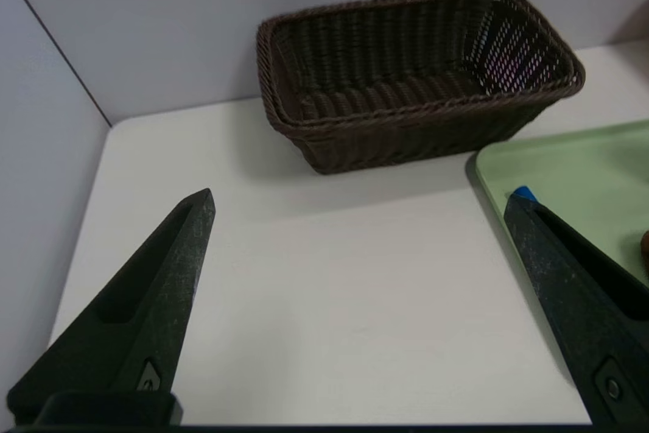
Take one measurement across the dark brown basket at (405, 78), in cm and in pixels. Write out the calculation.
True span ~ 29.4 cm
Edge pixels: (263, 100), (572, 52)
Apparent span = sqrt((572 - 263)**2 + (100 - 52)**2) = 313 px
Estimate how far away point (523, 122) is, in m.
0.393
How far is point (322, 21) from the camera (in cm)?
44.2
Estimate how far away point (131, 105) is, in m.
0.507
